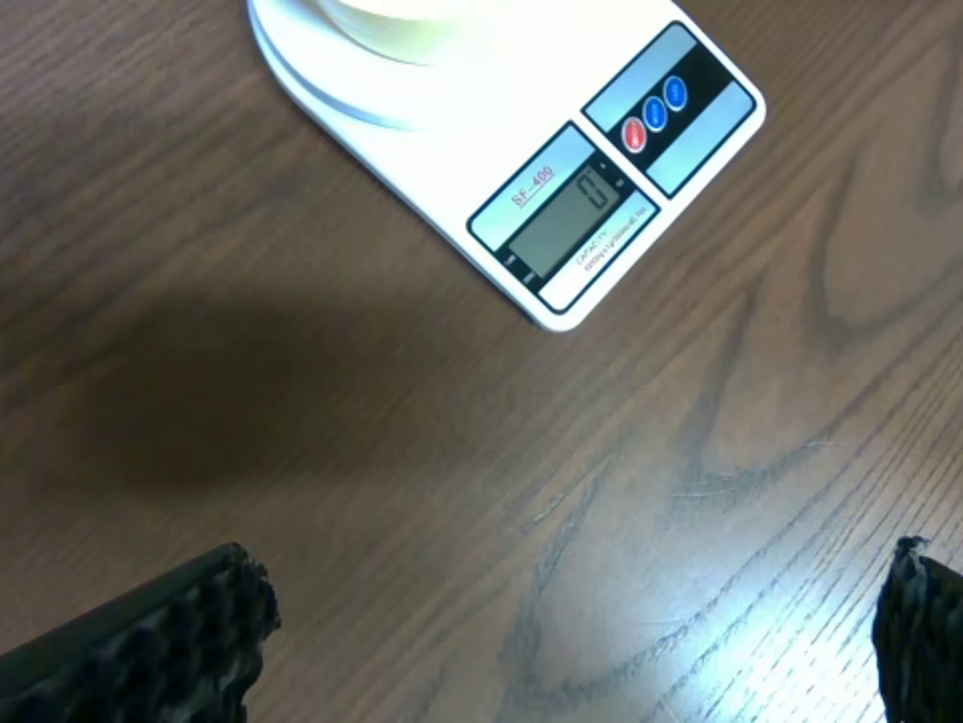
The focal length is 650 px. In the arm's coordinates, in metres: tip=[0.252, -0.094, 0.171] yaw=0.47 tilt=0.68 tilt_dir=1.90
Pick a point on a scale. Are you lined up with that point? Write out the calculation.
Scale: at (554, 139)
Spot straight below the gripper: (527, 534)
Gap right in the image ≈ 0.007 m
Gap up in the image ≈ 0.164 m
Image right, in the arm's axes = (cos(yaw), sin(yaw)) = (cos(0.47), sin(0.47)) = (0.892, 0.453)
Image up, in the arm's axes = (-sin(yaw), cos(yaw)) = (-0.453, 0.892)
Move = gap right × image right + gap up × image up = 0.007 × (0.892, 0.453) + 0.164 × (-0.453, 0.892) = (-0.068, 0.149) m
Target = tip + move = (0.252, -0.094) + (-0.068, 0.149) = (0.184, 0.055) m
Distance to move = √((-0.068)² + 0.149²) = 0.164 m
Lined up (within 0.02 m)? 0.164 ≥ 0.02, so no
